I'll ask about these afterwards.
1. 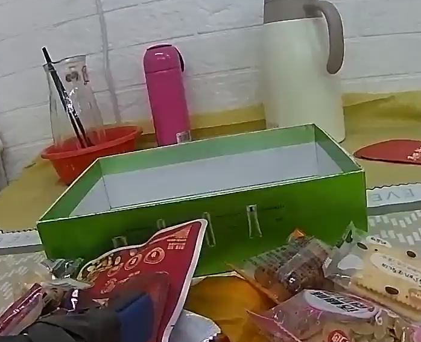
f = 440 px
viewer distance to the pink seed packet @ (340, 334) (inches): 8.2
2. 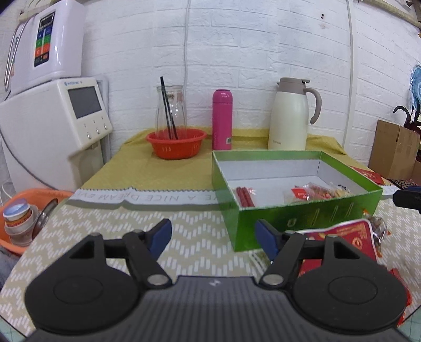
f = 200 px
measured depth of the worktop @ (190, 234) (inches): 10.7
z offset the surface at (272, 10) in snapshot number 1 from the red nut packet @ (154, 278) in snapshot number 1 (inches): 16.9
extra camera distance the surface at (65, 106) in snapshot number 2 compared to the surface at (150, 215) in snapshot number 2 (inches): 3.1
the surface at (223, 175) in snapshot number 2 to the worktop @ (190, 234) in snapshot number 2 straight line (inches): 3.9
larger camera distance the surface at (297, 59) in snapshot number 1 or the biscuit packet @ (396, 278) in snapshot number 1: surface at (297, 59) in snapshot number 1
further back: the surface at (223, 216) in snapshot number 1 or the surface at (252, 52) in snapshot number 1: surface at (252, 52) in snapshot number 1
